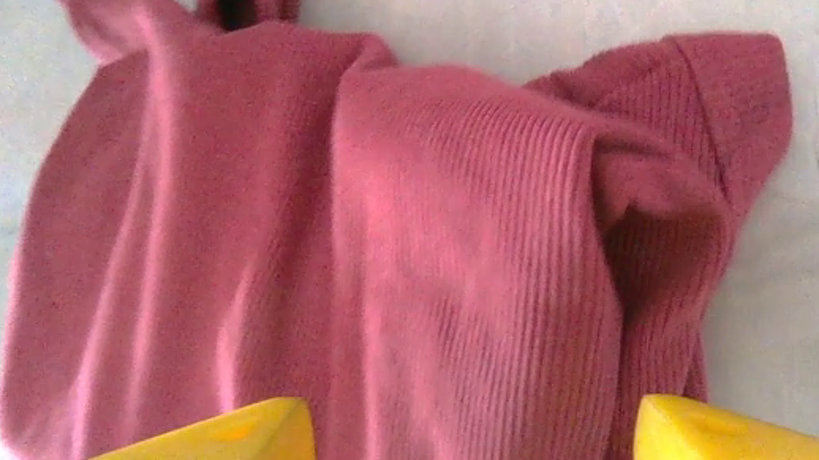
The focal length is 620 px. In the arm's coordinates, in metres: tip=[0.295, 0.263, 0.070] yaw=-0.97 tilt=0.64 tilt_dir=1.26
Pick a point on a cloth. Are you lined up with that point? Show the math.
Cloth: at (460, 258)
Spot straight below the gripper: (503, 407)
Error right in the image ≈ -0.008 m
Error up in the image ≈ 0.025 m
Image right, in the arm's axes = (cos(yaw), sin(yaw)) = (cos(-0.97), sin(-0.97)) = (0.565, -0.825)
Image up, in the arm's axes = (-sin(yaw), cos(yaw)) = (0.825, 0.565)
Move = error right * image right + error up * image up = -0.008 * (0.565, -0.825) + 0.025 * (0.825, 0.565) = (0.016, 0.021) m
Goal = tip + move = (0.295, 0.263) + (0.016, 0.021) = (0.311, 0.284) m
Length of the move = sqrt(0.016^2 + 0.021^2) = 0.026 m
Lined up (within 0.02 m)? 0.026 >= 0.02, so no
